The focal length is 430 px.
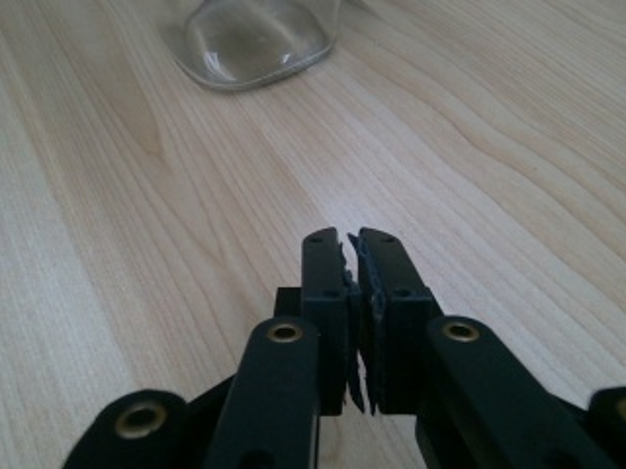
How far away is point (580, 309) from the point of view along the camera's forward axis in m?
0.136

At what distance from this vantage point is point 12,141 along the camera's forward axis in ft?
0.535

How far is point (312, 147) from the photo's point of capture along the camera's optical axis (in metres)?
0.167

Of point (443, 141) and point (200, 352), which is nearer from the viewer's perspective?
point (200, 352)

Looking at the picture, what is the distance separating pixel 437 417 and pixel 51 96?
0.190 meters

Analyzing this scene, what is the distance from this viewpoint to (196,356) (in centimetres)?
12.5

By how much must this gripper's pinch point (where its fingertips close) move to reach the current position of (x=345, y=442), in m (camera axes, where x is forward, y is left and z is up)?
(0.002, 0.000, -0.050)

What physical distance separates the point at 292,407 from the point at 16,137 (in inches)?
6.67

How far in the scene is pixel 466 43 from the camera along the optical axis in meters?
0.204

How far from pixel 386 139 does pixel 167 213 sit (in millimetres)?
89

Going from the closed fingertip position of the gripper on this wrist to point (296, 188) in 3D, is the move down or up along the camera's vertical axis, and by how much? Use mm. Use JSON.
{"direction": "up", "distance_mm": 23}

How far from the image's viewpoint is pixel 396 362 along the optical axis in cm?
7.2

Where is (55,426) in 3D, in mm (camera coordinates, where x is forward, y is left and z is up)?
(114, 70, -52)

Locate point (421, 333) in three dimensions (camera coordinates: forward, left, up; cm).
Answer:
(7.1, -1.8, -1.7)

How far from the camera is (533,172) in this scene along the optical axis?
16.4cm

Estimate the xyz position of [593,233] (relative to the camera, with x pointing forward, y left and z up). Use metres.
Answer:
(0.151, -0.100, 0.000)

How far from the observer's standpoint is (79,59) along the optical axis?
18.8cm

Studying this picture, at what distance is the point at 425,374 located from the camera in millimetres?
69

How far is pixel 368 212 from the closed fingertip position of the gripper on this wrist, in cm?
4.4

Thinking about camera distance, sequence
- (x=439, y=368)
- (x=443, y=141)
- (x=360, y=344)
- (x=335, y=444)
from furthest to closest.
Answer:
(x=443, y=141) → (x=335, y=444) → (x=360, y=344) → (x=439, y=368)

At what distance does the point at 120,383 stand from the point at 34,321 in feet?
0.115

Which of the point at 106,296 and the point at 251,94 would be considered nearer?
the point at 106,296

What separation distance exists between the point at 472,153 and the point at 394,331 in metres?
0.119

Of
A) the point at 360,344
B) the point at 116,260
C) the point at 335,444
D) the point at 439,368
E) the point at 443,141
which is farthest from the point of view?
the point at 443,141

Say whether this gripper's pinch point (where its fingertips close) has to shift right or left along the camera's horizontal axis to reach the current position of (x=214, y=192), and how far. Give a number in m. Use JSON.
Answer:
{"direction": "left", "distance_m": 0.044}

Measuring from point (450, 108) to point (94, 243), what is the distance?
0.488 ft
